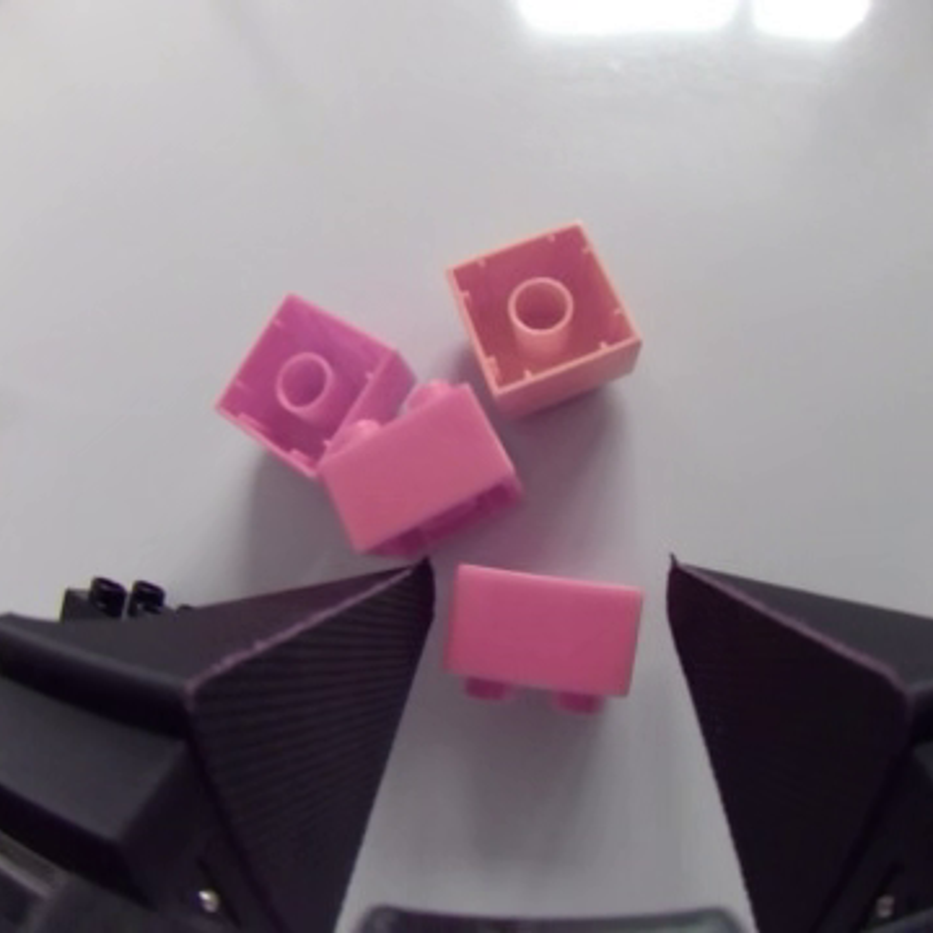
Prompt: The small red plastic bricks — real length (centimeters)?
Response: 3.2

